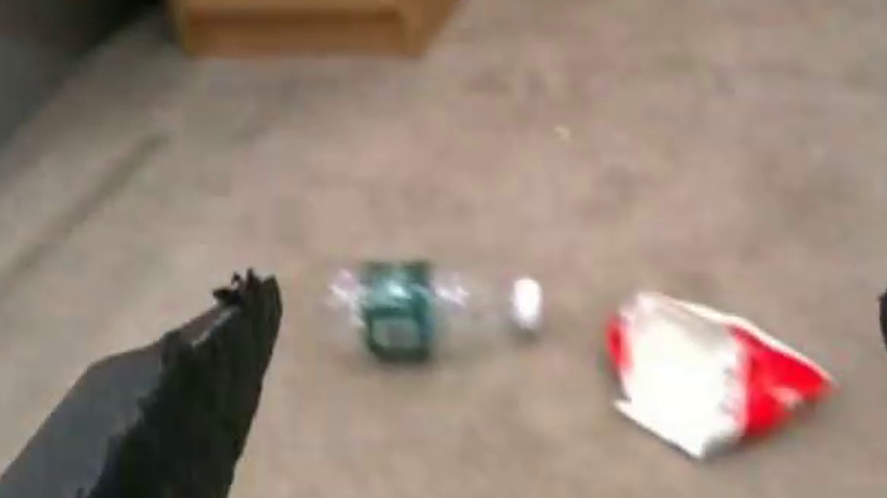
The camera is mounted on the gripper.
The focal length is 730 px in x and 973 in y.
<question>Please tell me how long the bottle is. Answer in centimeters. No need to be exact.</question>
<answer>~18cm</answer>
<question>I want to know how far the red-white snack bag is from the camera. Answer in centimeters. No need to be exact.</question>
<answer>~52cm</answer>
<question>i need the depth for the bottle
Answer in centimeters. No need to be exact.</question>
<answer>~60cm</answer>
